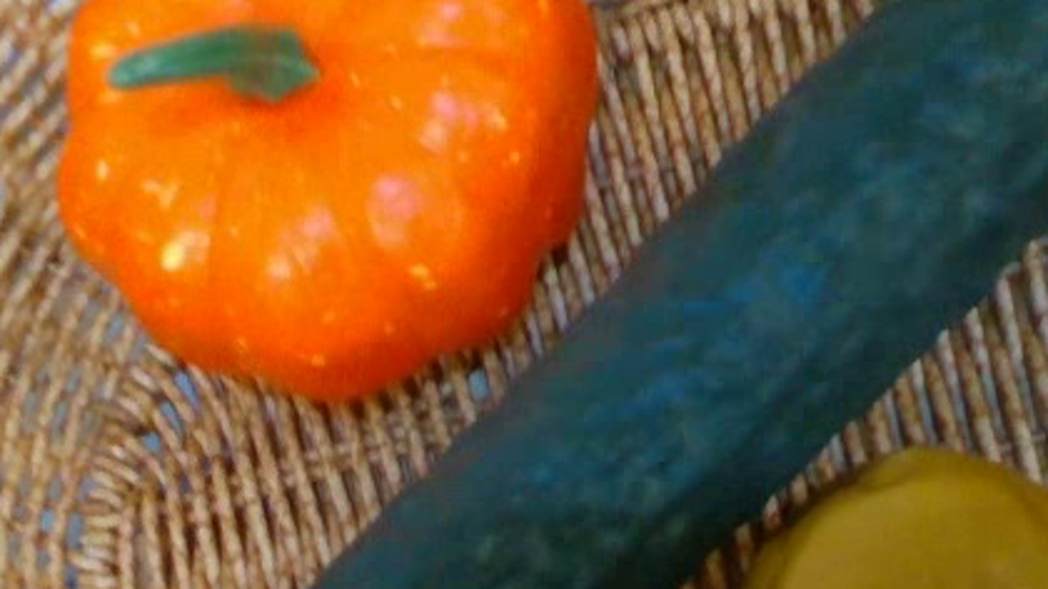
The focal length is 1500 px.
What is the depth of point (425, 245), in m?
0.210
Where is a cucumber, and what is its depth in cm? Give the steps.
Location: (869, 213)
Opposite edges: (519, 383), (698, 564)
Span in pixels = sqrt((698 - 519)^2 + (564 - 383)^2) = 255 px
Real span ≈ 3.4 cm
Depth = focal length * real span / span in pixels = 1500 * 3.4 / 255 = 20.0 cm
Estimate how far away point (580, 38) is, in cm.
22.3
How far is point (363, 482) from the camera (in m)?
0.252
